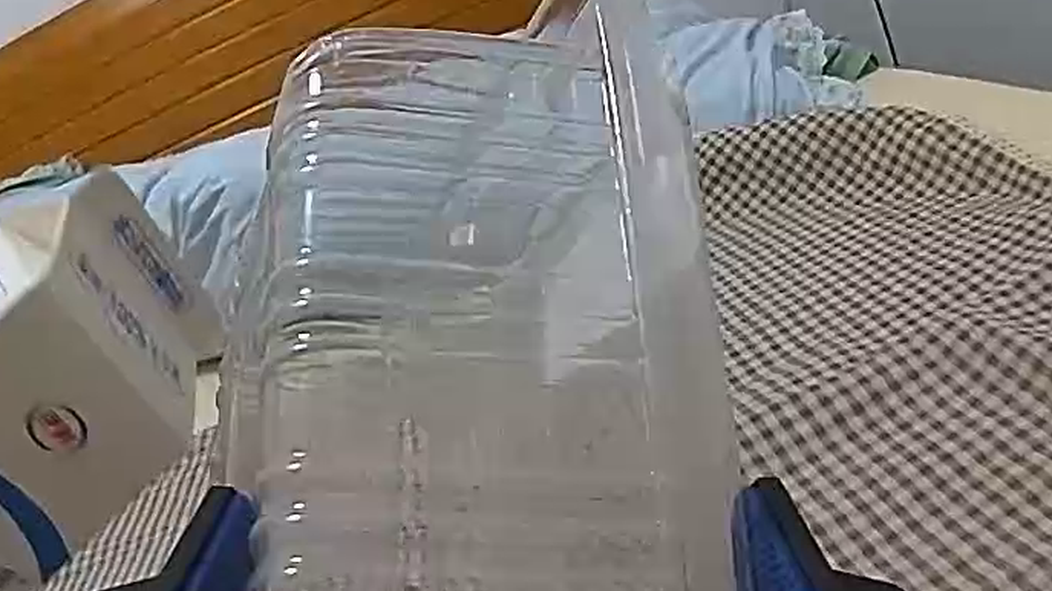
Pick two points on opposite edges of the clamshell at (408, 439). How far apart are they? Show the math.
Physical size ≈ 6.8 cm
Edges: (225, 446), (733, 429)
Size in the image = sqrt((733 - 225)^2 + (446 - 429)^2) = 508 px
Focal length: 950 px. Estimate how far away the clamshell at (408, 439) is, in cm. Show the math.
Distance from the camera = focal length * physical size / size in the image = 950 * 6.8 / 508 = 12.7 cm
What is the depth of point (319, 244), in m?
0.136
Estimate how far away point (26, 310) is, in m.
0.214
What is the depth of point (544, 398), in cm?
12.6
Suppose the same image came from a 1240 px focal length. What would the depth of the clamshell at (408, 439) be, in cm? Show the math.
Distance from the camera = focal length * physical size / size in the image = 1240 * 6.8 / 508 = 16.6 cm
